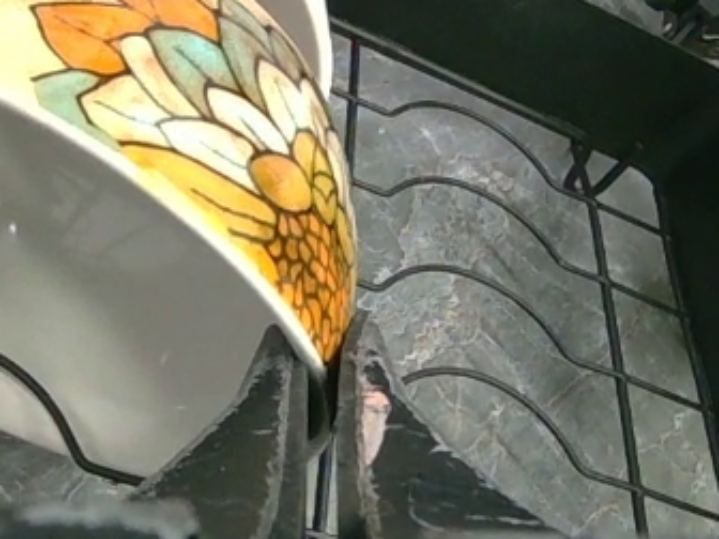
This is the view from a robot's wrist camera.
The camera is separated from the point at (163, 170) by 0.104 m.
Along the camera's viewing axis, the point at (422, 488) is 0.083 m out.
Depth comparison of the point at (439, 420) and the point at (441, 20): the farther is the point at (441, 20).
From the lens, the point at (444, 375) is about 0.278 m away.
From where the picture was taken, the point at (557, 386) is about 0.297 m away.
